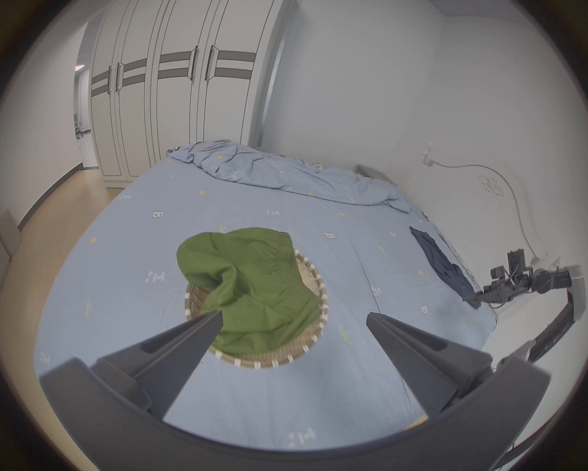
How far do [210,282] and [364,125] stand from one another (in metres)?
1.970

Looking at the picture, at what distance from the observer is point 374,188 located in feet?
3.162

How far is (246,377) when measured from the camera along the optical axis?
221 millimetres

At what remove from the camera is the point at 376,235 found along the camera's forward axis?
68.1 cm

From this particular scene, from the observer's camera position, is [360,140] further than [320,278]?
Yes

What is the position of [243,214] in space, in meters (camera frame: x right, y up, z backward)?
(-0.175, 0.073, -0.539)

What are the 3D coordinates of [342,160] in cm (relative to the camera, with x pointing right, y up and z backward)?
(57.3, 88.6, -171.1)

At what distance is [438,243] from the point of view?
85.2cm

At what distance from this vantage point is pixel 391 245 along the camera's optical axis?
657 millimetres

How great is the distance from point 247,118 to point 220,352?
124.0cm

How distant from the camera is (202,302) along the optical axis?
0.256 meters

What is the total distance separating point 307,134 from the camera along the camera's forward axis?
1485 mm

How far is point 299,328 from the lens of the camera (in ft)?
0.910

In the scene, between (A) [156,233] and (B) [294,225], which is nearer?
(A) [156,233]

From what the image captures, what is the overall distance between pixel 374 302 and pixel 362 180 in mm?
849

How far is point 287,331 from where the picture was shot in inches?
10.64

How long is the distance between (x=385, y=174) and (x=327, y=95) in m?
1.196

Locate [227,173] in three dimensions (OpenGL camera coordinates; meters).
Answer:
(-0.307, 0.287, -0.675)

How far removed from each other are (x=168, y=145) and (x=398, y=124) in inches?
91.69

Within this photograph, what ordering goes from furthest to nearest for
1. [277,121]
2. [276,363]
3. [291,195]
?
[277,121], [291,195], [276,363]

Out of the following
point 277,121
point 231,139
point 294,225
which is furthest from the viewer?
point 277,121

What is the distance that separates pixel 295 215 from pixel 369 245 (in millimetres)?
326
